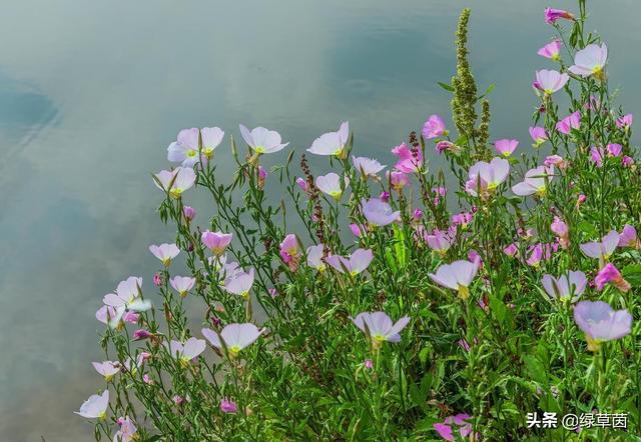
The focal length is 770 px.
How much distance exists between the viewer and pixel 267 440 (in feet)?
7.22

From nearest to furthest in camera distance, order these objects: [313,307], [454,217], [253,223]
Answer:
[313,307] < [454,217] < [253,223]

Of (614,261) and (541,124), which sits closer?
(614,261)

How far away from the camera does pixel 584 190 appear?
7.91ft

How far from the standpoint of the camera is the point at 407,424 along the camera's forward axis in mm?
1884

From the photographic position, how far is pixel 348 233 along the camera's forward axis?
388 cm

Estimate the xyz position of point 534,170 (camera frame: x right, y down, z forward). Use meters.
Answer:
(0.58, -0.14, 2.11)

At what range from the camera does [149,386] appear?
2236 millimetres

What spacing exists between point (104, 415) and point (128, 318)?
0.93 ft

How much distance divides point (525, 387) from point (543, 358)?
0.28 ft

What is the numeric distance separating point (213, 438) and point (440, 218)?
3.08 feet

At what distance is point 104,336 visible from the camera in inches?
82.7

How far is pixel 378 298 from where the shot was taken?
211cm

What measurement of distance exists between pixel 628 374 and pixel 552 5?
6155mm

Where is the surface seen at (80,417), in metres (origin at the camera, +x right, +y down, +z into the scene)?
(-1.06, 0.87, 3.39)

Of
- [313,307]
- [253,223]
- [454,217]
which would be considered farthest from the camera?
[253,223]

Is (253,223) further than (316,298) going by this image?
Yes

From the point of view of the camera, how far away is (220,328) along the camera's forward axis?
89.7 inches

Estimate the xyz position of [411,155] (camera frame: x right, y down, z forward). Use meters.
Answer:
(0.27, -0.19, 2.26)

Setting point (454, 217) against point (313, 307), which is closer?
point (313, 307)

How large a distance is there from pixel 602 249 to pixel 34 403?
2748 mm

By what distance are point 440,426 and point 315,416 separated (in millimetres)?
435

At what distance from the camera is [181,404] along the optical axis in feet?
7.54
